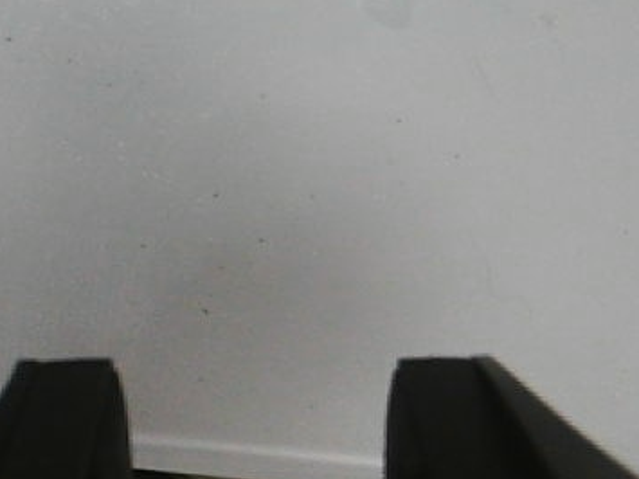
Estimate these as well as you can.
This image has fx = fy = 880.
Measured from the camera, the point at (x=44, y=451) is 9.2 cm away.
The camera is separated from the point at (x=310, y=443) by 28.3 cm.
In the real scene, the point at (x=510, y=173) and the point at (x=233, y=0) are separated by 10.8 cm, point to point.
The real-world distance between the point at (x=310, y=443) and the point at (x=612, y=285) is approximately 10.8 cm.
The distance of the point at (x=330, y=60) from the point at (x=44, y=451) is about 22.1 cm.
The distance between the lens and the point at (x=510, y=173) is 29.4 cm.
The point at (x=330, y=60) appears at a camera distance of 29.5 cm.
